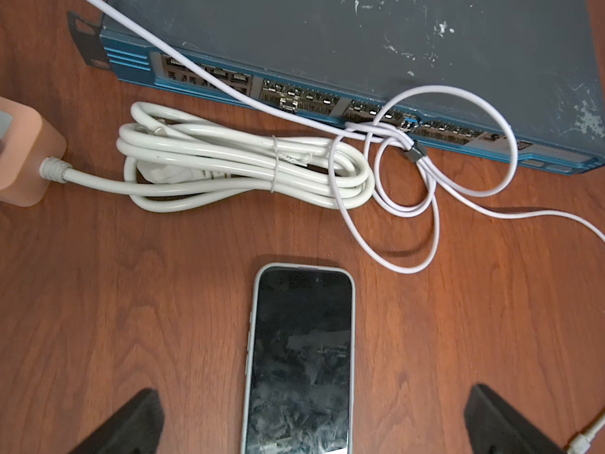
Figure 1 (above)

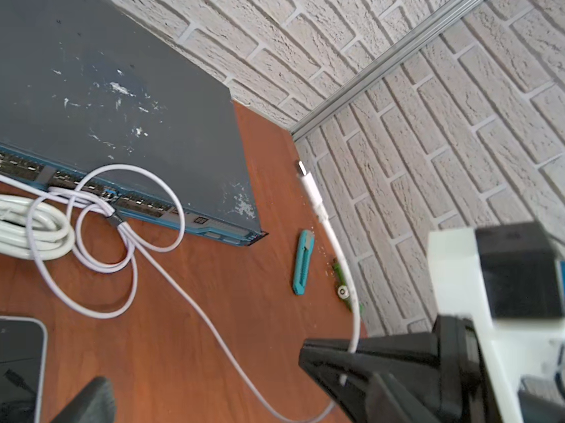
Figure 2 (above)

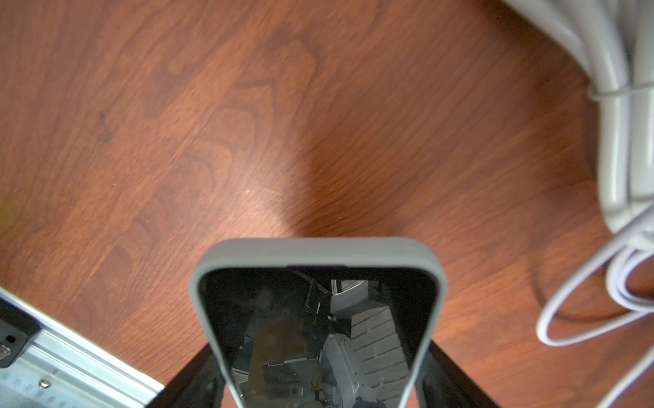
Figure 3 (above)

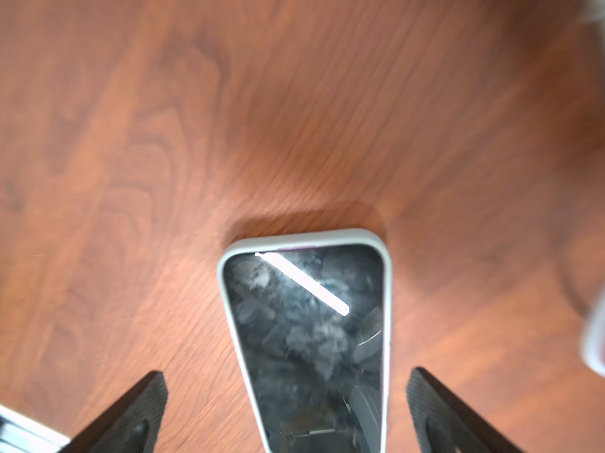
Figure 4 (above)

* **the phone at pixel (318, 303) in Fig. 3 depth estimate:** 0.08 m
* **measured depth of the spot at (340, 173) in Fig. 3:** 0.12 m
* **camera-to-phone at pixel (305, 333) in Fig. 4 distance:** 0.12 m
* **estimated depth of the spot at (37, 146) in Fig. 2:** 0.27 m
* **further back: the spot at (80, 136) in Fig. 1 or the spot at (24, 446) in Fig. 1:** the spot at (80, 136) in Fig. 1
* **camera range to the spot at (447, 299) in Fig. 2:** 0.16 m
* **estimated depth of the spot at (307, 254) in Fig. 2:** 0.64 m
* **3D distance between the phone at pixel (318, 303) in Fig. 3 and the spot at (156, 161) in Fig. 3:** 0.11 m
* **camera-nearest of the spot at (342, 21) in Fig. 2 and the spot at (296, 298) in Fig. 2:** the spot at (296, 298) in Fig. 2
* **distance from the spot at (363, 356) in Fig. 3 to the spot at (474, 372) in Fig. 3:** 0.16 m
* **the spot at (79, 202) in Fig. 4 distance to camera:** 0.11 m
